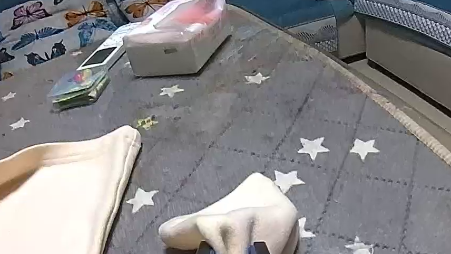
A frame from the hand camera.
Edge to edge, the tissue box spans 3 inches.
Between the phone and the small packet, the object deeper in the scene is the phone.
